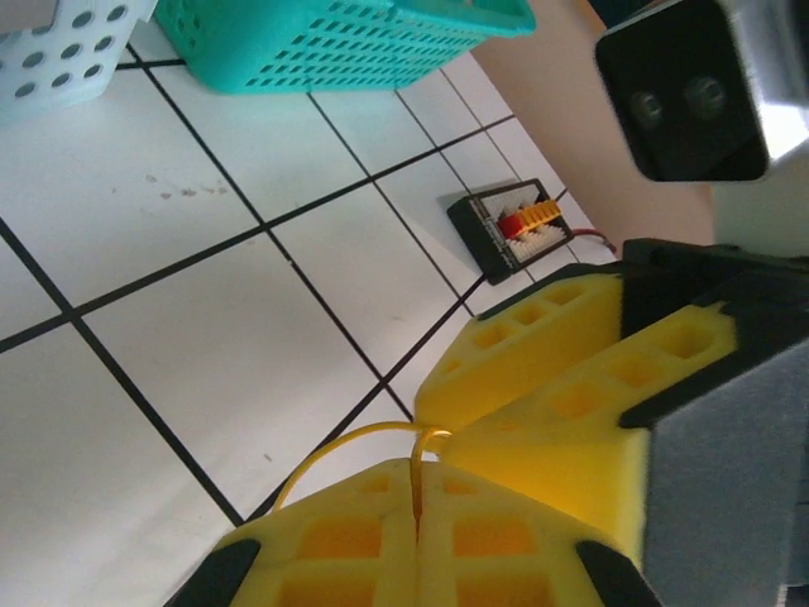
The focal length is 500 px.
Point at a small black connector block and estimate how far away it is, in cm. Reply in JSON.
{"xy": [510, 226], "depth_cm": 38.0}
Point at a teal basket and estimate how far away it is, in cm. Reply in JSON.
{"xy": [240, 44], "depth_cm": 23.3}
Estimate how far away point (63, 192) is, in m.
0.195
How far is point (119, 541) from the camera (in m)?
0.159
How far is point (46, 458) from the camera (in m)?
0.156
